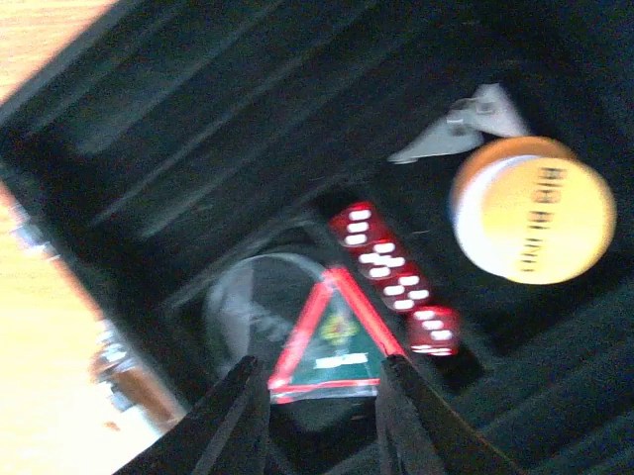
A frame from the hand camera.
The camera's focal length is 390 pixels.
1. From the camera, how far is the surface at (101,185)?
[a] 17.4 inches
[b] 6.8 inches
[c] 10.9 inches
[b]
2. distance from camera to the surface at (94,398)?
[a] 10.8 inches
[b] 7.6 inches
[b]
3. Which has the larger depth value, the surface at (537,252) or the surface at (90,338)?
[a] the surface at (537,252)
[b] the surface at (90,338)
[b]
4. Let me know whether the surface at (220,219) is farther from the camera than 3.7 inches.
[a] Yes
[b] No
[a]
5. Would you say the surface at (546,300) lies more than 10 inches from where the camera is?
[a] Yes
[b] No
[b]
